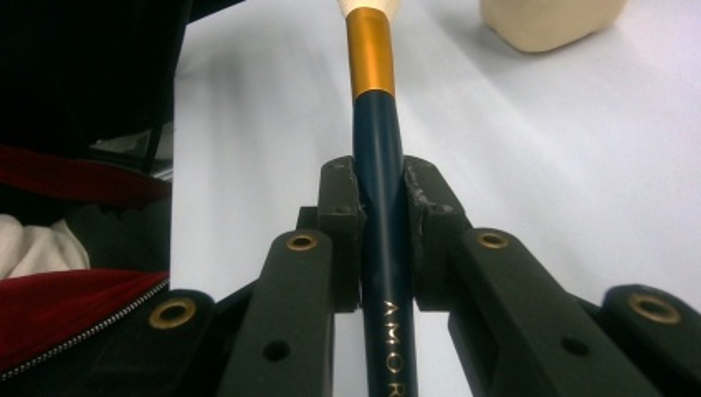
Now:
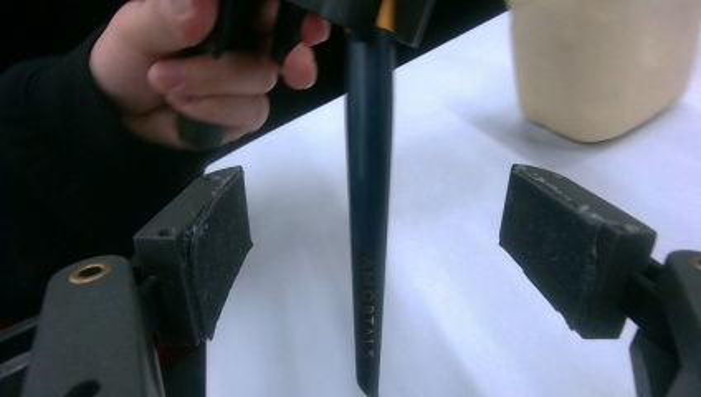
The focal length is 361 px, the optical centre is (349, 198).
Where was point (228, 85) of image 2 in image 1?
out of view
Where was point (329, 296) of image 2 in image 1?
[282, 159]
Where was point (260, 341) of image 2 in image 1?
[221, 188]
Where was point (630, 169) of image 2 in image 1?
[549, 81]
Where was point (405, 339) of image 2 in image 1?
hidden
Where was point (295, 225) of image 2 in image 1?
[259, 98]
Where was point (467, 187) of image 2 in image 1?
[415, 80]
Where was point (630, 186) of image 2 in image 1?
[543, 95]
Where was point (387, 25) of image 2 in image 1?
moved
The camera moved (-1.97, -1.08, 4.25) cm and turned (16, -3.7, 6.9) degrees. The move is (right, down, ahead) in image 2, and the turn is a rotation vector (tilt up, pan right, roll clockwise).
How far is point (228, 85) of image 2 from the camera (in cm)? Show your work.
Same point in image 1: out of view, so can't triangulate
Estimated depth ≈ 17.5 cm
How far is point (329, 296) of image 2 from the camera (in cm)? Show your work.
Same point in image 1: (282, 159)
Lens distortion: small
With the camera's turn undone = (282, 159) rotated by (-16, 3.7, -6.9) degrees = (307, 267)
Shift in y = 267 - 296 = -29 px
Pixels from centre = 267 - 198 = 69 px
Depth = (focal length · move down - pixels from centre · move ahead) / shift = (361 · (-1.08) - 69 · 4.25) / (-29) = (-389.88 - 293.25) / (-29) = -683.13 / (-29) = 23.6 cm
